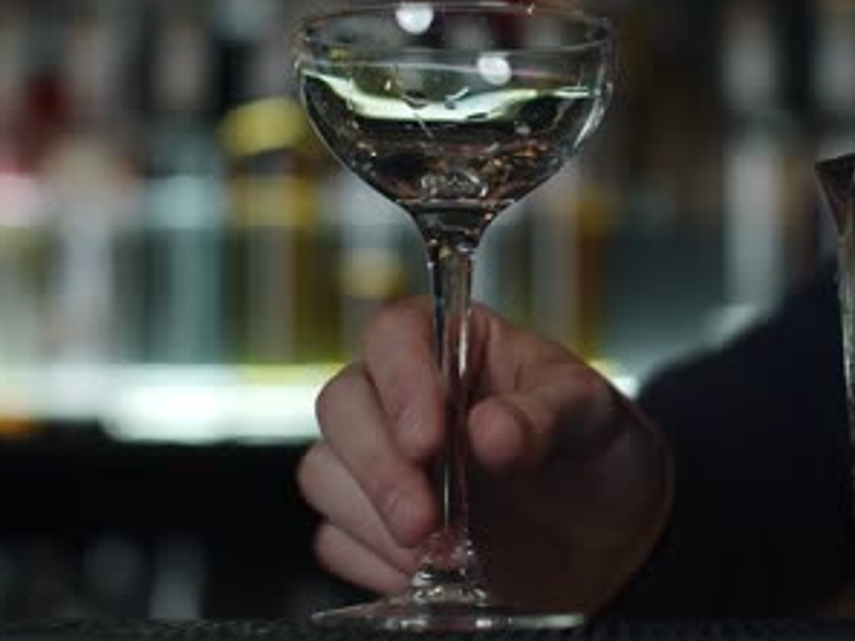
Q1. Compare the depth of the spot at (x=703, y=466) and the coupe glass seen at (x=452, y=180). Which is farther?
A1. The spot at (x=703, y=466) is farther.

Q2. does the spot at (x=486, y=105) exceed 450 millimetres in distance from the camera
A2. Yes

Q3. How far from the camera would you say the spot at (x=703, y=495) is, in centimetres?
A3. Roughly 129.4 centimetres.

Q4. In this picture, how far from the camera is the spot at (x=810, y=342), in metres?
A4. The depth is 1.396 metres.

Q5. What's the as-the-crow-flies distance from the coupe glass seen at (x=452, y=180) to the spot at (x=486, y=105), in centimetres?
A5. Just about 2.6 centimetres.

